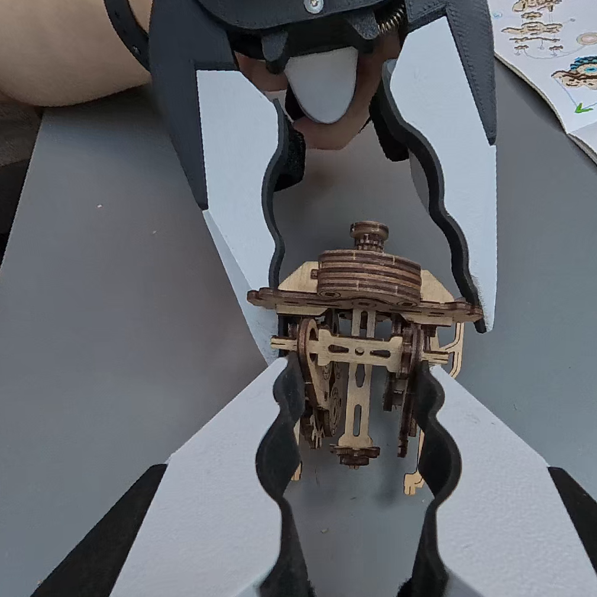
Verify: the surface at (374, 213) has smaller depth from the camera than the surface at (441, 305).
No
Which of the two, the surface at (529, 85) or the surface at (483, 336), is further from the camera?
surface at (529, 85)
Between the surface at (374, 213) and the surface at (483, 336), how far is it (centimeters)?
9.8
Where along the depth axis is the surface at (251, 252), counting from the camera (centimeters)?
17.4
